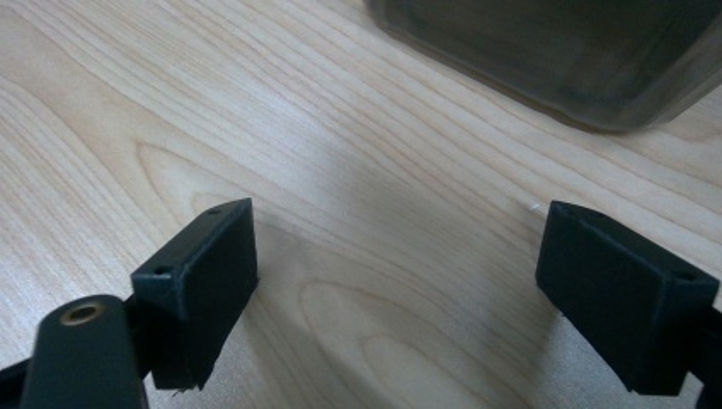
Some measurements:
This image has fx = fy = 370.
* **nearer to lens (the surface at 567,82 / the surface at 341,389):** the surface at 341,389
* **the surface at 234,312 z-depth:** 7.8 cm
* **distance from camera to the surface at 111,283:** 10.1 cm
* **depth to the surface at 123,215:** 11.1 cm
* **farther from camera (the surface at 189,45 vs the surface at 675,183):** the surface at 189,45
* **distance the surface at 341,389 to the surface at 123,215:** 8.2 cm
